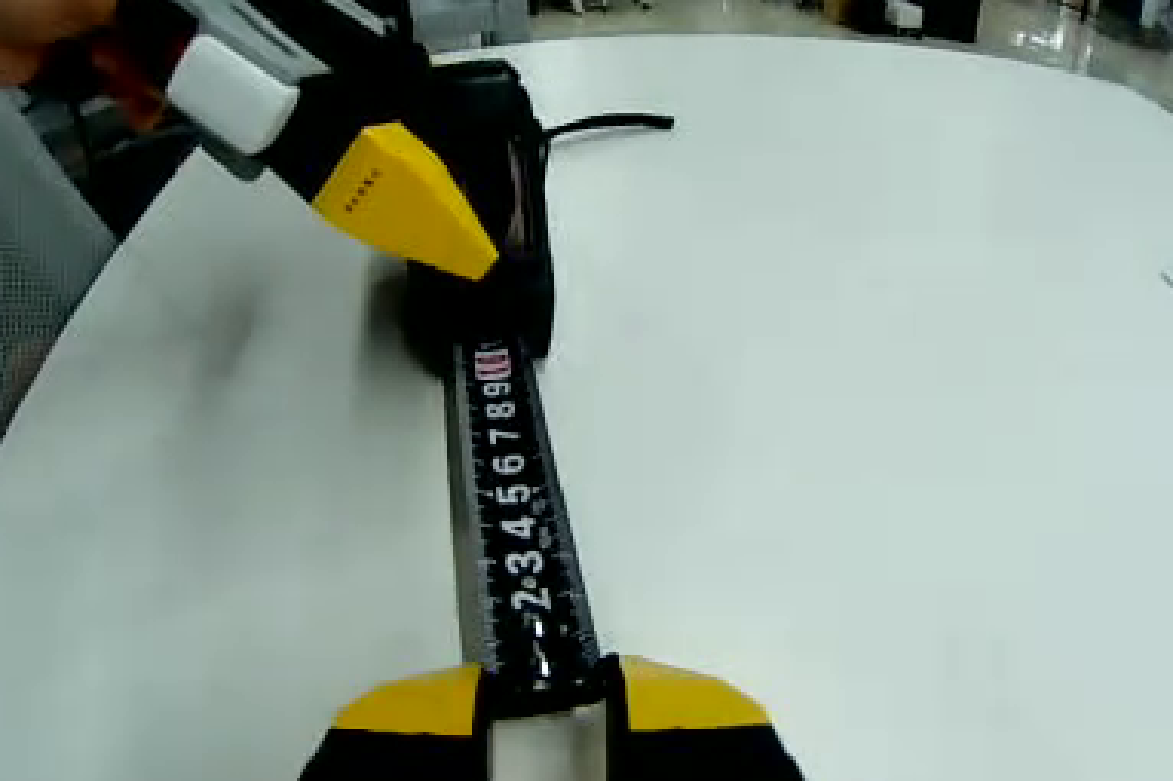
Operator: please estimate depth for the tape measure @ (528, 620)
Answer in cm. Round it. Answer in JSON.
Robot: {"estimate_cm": 12}
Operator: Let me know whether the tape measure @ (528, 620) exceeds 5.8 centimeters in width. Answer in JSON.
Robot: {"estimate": false}
